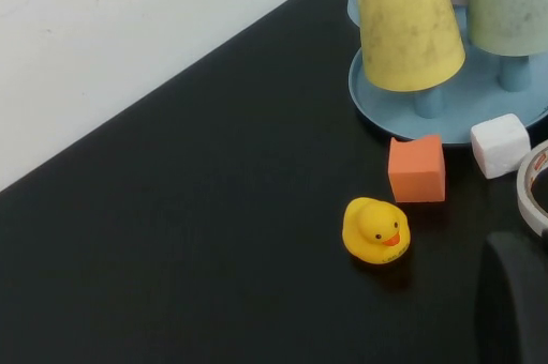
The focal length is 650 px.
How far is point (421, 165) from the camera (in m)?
0.49
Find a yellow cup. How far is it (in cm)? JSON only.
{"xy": [413, 50], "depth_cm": 48.9}
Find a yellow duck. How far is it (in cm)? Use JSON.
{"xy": [375, 225], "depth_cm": 45.7}
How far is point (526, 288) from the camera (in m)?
0.09
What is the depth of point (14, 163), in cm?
65.9
